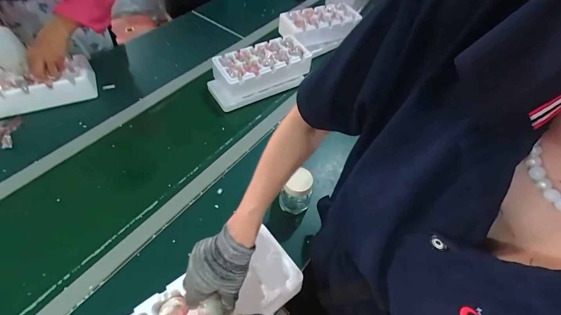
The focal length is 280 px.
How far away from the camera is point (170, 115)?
2.813 ft

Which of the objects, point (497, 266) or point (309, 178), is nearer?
point (497, 266)

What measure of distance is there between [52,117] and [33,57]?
5.95 inches

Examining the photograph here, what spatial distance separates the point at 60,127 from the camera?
29.27 inches

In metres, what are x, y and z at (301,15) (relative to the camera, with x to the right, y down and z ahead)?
(0.077, -0.534, 1.047)

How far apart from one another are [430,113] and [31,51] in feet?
2.927

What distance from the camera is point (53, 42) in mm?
701

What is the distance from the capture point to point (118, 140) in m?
0.791

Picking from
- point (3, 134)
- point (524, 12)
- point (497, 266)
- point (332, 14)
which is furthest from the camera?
point (332, 14)

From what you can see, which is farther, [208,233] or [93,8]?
[93,8]

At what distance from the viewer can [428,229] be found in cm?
22.3

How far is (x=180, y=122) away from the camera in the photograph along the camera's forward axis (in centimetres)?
87.7

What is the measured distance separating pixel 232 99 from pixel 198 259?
1.871ft

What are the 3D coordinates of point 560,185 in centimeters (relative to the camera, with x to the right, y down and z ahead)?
(15.5, 1.6, 15.5)

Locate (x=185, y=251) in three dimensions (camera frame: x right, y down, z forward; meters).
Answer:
(-0.207, 0.206, 0.608)

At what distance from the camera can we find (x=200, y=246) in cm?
40.6

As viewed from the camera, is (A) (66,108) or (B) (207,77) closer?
(A) (66,108)

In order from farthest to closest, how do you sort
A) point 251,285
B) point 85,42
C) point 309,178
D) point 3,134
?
point 85,42
point 3,134
point 309,178
point 251,285

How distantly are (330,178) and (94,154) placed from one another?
637 mm

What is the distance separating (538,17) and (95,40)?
1.144m

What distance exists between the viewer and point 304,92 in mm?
351

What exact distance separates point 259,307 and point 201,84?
2.217 ft

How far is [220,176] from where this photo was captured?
0.720 metres
